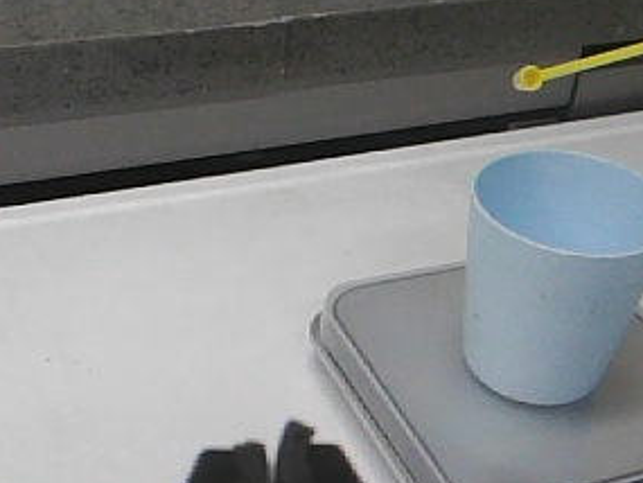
Q1. Checking: how far is the spot at 1,317 from the spot at 391,303?
(A) 18 millimetres (B) 188 millimetres (C) 87 millimetres (D) 40 millimetres
A1. (B) 188 millimetres

Q2. camera to the spot at 233,423 distance pls
(A) 479 millimetres (B) 919 millimetres
A2. (A) 479 millimetres

Q3. What's the distance from my viewpoint to the spot at 391,303?
(A) 235 millimetres (B) 501 millimetres
A3. (B) 501 millimetres

